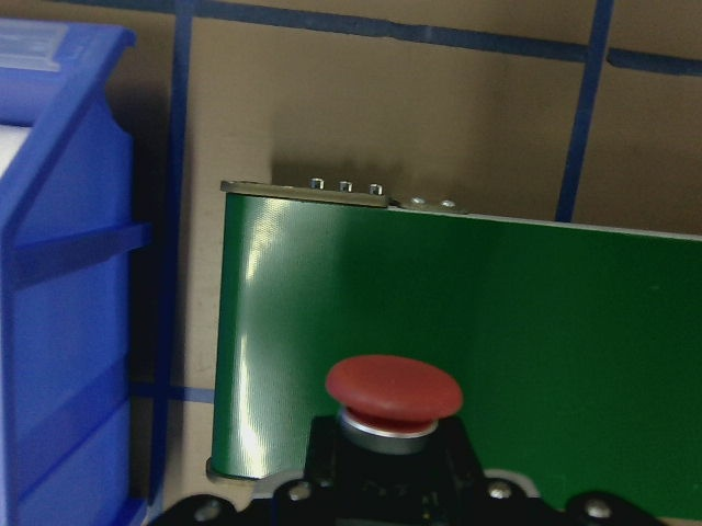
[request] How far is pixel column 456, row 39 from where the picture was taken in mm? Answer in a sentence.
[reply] Pixel column 456, row 39 sits about 292 millimeters away.
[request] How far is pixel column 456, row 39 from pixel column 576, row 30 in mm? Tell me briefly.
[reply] Close to 69 millimeters.
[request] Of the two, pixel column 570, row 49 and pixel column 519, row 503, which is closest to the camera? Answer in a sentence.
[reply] The closer one is pixel column 519, row 503.
